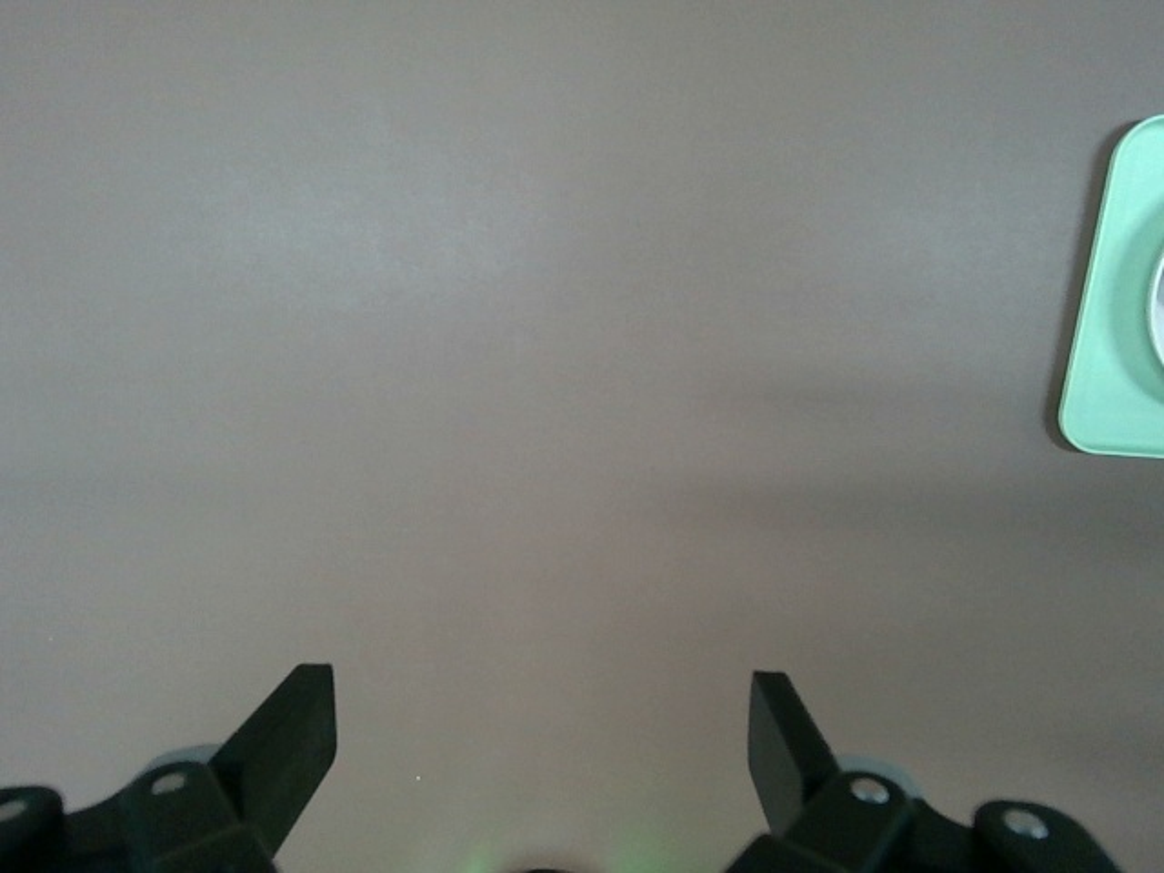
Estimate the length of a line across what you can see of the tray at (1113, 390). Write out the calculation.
Real size ≈ 23.2 cm
Opposite edges: (1111, 166), (1111, 453)
Size in the image = 453 - 166 = 287 px
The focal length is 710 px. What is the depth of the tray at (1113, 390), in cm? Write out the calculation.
Distance from the camera = focal length × real size / size in the image = 710 × 23.2 / 287 = 57.4 cm
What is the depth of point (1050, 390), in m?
0.590
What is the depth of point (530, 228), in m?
0.580
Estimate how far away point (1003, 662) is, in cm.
63.7
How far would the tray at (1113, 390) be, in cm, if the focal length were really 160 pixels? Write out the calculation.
Distance from the camera = focal length × real size / size in the image = 160 × 23.2 / 287 = 12.9 cm
